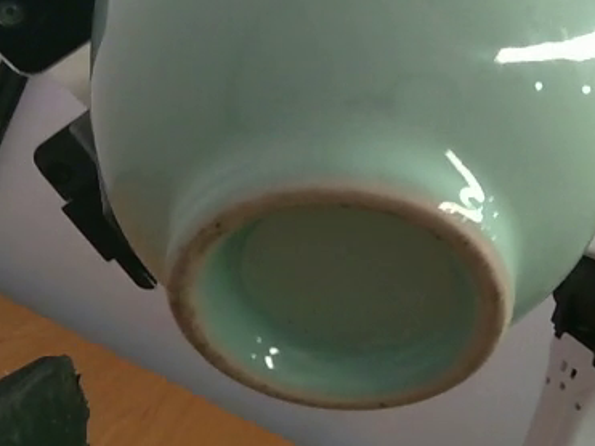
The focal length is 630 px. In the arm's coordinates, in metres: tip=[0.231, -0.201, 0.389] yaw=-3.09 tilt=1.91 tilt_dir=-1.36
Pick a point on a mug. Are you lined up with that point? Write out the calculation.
Mug: at (360, 79)
Going straight down, the gripper lands at: (375, 395)
Offset right in the picture ~ -0.021 m
Offset up in the picture ~ -0.004 m
Picture right, in the arm's axes = (cos(yaw), sin(yaw)) = (cos(-3.09), sin(-3.09)) = (-0.999, -0.052)
Picture up, in the arm's axes = (-sin(yaw), cos(yaw)) = (0.052, -0.999)
Move = offset right * picture right + offset up * picture up = -0.021 * (-0.999, -0.052) + (-0.004) * (0.052, -0.999) = (0.021, 0.005) m
New position = tip + move = (0.231, -0.201) + (0.021, 0.005) = (0.252, -0.196) m
Length of the move = sqrt(0.021**2 + 0.005**2) = 0.022 m
Lined up (within 0.02 m)? 0.022 >= 0.02, so no
